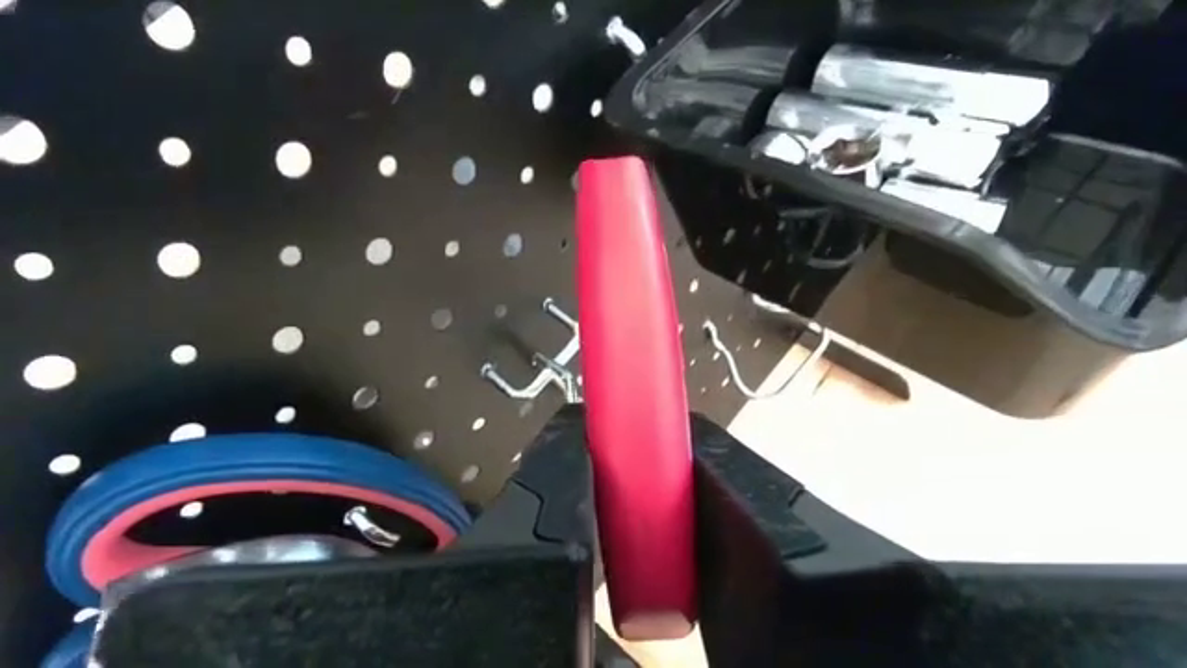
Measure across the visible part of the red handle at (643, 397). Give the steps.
Actual size ≈ 1.3 cm
Edges: (586, 402), (684, 395)
Size in the image = √((684 − 586)² + (402 − 395)²) = 98 px
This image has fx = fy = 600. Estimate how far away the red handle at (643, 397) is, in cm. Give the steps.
Distance from the camera = focal length × actual size / size in the image = 600 × 1.3 / 98 = 8.0 cm
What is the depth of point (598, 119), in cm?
15.0
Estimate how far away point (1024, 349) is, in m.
0.12
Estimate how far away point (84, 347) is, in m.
0.09
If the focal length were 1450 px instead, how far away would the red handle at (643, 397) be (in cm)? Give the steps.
Distance from the camera = focal length × actual size / size in the image = 1450 × 1.3 / 98 = 19.2 cm
